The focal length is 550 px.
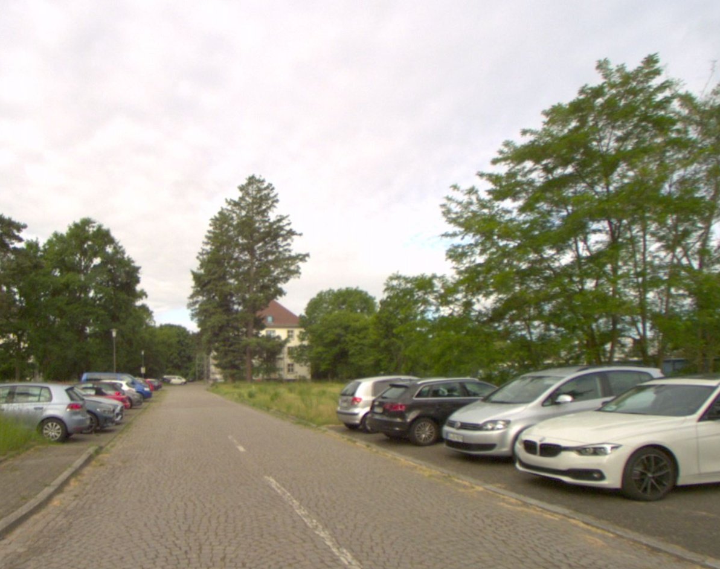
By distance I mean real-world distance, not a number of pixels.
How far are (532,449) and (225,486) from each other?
433cm

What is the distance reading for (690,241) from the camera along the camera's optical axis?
20753 millimetres

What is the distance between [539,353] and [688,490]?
396 inches

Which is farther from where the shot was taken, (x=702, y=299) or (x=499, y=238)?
(x=499, y=238)

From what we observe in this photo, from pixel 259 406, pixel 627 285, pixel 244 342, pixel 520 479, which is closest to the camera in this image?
pixel 520 479

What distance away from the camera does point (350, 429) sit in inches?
621

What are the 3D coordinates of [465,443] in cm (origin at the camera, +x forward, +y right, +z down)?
(989, 170, 275)

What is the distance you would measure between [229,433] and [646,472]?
35.1 feet

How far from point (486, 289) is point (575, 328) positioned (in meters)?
2.90

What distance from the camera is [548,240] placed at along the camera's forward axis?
16.9 m

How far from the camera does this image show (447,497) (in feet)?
26.2

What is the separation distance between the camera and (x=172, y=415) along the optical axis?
2153 cm

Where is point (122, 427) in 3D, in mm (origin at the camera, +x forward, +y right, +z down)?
(16832, -7933, 4676)

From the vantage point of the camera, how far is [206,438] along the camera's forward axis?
13667mm

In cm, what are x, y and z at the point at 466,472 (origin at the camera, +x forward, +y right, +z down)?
(1000, 176, 329)

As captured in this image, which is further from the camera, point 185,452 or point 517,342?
point 517,342

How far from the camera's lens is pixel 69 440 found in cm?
1248

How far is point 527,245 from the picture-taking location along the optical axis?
18381mm

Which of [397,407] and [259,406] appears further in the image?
[259,406]

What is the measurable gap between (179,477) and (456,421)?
5187 mm

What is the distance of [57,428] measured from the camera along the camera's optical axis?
1123 centimetres

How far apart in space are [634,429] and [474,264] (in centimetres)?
1134

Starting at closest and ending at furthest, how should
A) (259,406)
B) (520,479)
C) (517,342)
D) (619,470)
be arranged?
(619,470)
(520,479)
(517,342)
(259,406)
